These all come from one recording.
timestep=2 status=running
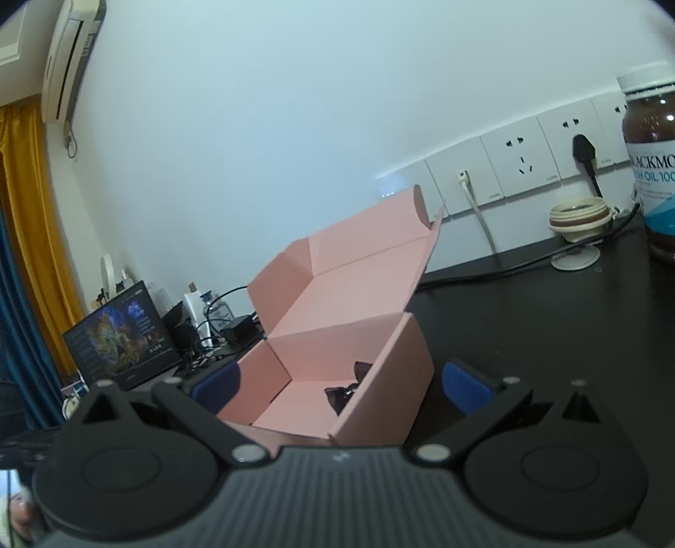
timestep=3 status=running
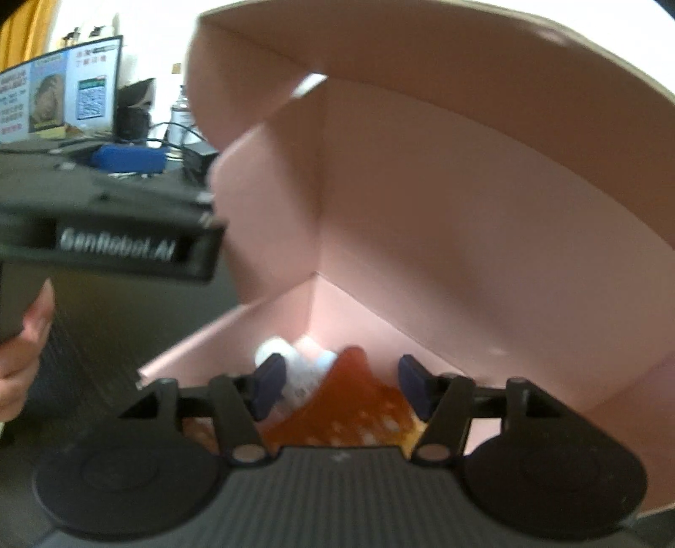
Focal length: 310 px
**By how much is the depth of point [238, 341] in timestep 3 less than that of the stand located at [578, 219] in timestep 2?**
9.9 centimeters.

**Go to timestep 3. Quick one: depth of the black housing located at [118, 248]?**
About 8.3 centimeters.

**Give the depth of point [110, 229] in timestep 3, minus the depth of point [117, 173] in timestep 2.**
-82.4 centimeters.

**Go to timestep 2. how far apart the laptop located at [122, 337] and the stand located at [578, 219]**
About 98.0 centimeters.

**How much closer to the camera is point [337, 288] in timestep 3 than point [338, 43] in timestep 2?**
18.7 centimeters.

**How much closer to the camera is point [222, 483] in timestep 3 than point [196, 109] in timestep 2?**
53.1 centimeters.

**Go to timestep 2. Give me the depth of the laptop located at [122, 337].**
About 69.6 centimeters.

